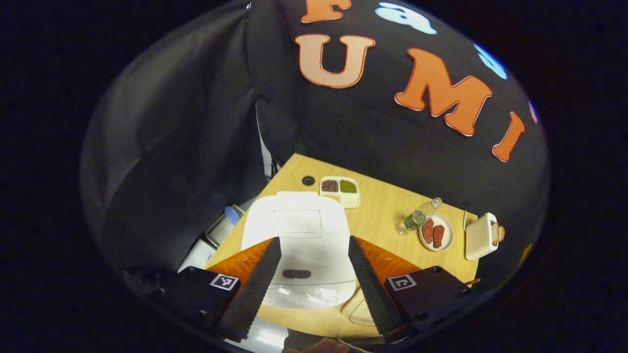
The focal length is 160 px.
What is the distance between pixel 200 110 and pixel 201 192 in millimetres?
499

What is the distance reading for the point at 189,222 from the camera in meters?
0.661

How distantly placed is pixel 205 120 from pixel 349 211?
2.505 ft

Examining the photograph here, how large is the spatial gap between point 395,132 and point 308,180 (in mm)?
429

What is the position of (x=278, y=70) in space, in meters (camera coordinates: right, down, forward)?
(-0.167, -0.588, 0.570)

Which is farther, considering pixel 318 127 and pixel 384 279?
pixel 318 127

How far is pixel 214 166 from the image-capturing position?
737mm

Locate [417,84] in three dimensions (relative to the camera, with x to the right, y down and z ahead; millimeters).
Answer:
(353, -364, 355)

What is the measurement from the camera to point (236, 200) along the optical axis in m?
1.103

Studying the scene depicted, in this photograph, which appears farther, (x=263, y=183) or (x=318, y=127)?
(x=263, y=183)

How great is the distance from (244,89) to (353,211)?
859mm

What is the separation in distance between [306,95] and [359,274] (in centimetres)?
73.7

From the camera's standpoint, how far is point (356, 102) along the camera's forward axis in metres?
0.538

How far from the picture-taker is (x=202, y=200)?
73.7 cm

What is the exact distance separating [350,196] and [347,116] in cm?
38.0

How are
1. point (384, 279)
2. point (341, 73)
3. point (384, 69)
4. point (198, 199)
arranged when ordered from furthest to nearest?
point (198, 199), point (341, 73), point (384, 69), point (384, 279)

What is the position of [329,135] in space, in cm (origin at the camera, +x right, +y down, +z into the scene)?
(7.6, -23.6, 73.3)

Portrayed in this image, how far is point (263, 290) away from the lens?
0.082m

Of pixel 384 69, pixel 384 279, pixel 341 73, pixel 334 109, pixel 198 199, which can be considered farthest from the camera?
pixel 198 199

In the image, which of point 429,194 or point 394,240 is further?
point 429,194

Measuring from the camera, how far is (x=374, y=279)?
7.5 cm

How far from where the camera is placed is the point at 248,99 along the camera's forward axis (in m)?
0.717

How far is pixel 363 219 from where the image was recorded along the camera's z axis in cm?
53.6
